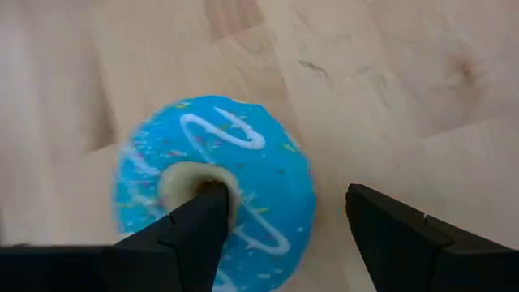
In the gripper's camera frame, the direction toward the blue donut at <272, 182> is up.
